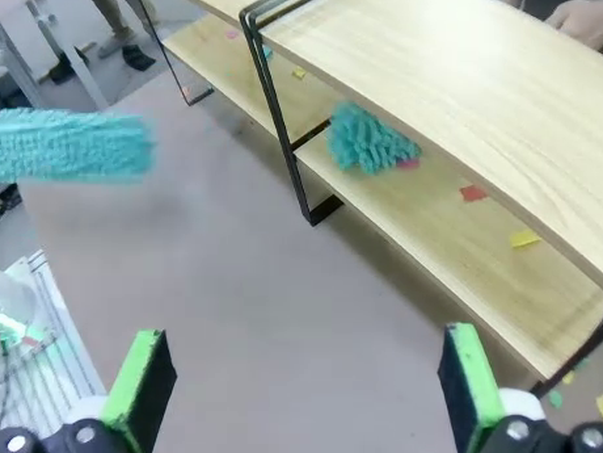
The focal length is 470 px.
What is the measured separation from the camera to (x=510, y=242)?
1.523 feet

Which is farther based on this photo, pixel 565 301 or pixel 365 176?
pixel 365 176

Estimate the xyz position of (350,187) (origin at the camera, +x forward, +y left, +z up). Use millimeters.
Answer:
(541, -57, 45)

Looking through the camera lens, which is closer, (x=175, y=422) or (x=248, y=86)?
(x=175, y=422)

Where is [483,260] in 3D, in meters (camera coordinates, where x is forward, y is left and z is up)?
(0.459, -0.185, -0.035)

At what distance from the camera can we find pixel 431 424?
523 mm

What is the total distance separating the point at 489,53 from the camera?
368mm

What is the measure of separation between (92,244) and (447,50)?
0.66 m

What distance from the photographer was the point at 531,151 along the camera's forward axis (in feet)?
1.00

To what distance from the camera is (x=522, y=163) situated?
301mm

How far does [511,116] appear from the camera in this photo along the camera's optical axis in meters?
0.33

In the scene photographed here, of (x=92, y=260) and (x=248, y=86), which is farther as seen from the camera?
(x=92, y=260)

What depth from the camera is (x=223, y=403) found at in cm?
58.5

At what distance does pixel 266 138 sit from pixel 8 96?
2.45 m

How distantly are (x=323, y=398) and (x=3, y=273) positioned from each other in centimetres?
69.4

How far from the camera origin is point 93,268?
2.448 ft

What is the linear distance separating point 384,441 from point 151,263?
1.463 feet

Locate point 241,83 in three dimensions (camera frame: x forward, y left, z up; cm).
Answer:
(68.4, 8.9, 21.4)

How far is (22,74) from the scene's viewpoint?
79.79 inches

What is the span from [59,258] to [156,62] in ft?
6.97

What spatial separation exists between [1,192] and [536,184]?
2.54m

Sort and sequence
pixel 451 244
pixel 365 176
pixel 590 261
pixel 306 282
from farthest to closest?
pixel 306 282 > pixel 365 176 > pixel 451 244 > pixel 590 261

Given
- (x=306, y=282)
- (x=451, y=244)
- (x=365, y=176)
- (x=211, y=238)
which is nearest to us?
(x=451, y=244)
